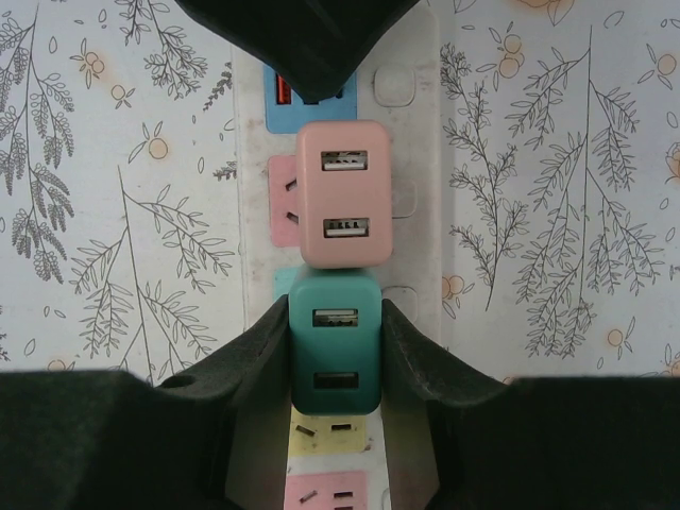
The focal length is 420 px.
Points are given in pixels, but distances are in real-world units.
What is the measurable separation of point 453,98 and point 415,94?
0.040 m

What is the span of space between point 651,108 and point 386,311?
175 mm

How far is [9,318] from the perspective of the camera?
0.591 feet

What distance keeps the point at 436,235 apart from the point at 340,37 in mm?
81

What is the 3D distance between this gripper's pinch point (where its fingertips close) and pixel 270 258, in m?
0.032

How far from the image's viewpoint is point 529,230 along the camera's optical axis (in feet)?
0.648

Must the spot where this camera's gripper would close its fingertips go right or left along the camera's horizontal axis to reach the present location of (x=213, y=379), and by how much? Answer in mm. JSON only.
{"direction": "left", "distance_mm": 22}

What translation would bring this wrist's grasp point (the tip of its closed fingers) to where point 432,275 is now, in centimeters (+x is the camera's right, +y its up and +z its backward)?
(3.7, 1.0, -1.5)

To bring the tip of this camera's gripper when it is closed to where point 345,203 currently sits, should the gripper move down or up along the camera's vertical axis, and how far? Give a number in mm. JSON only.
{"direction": "up", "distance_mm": 32}

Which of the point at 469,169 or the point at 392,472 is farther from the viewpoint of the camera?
the point at 469,169

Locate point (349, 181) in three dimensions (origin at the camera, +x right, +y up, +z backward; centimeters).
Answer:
(0.2, 1.9, -11.2)

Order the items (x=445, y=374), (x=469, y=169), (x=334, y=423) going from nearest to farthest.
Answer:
(x=445, y=374) < (x=334, y=423) < (x=469, y=169)

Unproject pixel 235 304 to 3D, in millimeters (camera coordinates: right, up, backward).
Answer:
(-48, -23, -188)

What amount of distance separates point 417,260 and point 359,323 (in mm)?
55

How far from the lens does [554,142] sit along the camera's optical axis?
7.65 inches

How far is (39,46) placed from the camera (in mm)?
171

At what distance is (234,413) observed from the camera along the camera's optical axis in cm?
6.8

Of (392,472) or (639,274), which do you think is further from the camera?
(639,274)

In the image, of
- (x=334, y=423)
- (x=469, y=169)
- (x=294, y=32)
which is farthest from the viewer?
(x=469, y=169)

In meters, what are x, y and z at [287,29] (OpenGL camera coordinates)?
(-0.014, 0.058, -0.107)

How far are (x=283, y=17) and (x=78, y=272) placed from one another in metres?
0.143

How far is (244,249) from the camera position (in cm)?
15.8

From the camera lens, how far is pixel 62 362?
0.603 ft

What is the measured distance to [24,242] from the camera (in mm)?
178

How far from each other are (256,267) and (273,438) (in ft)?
0.225

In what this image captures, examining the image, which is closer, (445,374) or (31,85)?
(445,374)

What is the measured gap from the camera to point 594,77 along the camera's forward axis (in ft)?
0.634
